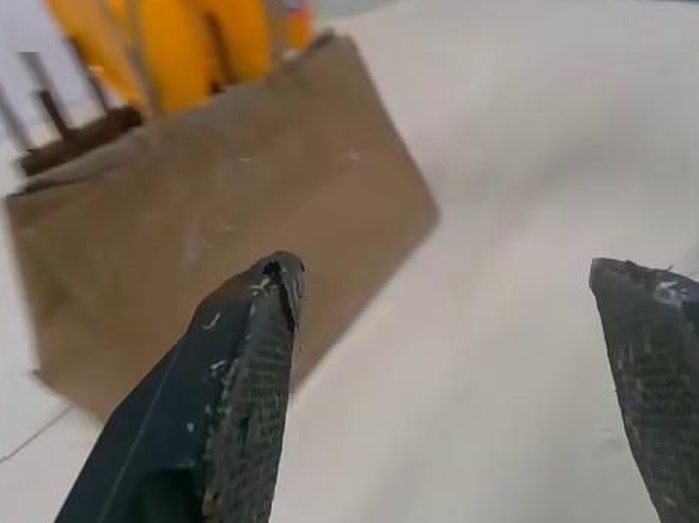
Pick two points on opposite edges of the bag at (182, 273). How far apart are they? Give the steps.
Actual span ~ 20.7 cm
Endpoints: (37, 345), (411, 162)
Span in the image = sqrt((411 - 37)**2 + (345 - 162)**2) = 416 px
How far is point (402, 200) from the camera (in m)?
0.344
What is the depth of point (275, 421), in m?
0.083
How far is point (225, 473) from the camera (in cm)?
6.4
